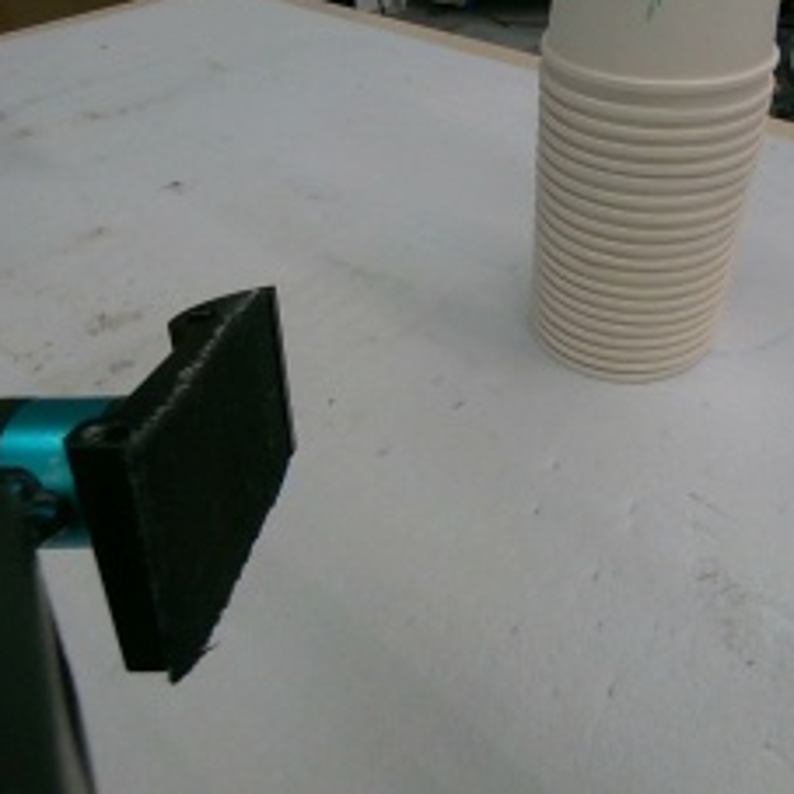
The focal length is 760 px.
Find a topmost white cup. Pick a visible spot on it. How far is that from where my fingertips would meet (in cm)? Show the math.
Where the fingertips would meet: pixel (559, 418), depth ≈ 11.2 cm
Topmost white cup: pixel (662, 15), depth ≈ 19.8 cm
Ahead = object depth - fingertip depth = 19.8 - 11.2 = 8.6 cm
Right of the fingertips ≈ 3.4 cm
Down from the fingertips ≈ -10.0 cm
Straight-line distance = √(ahead² + right² + down²) = √(8.6² + 3.4² + (-10.0)²) = 13.6 cm
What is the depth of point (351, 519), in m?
0.228
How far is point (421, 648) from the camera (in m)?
0.197
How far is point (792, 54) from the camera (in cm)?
159.1
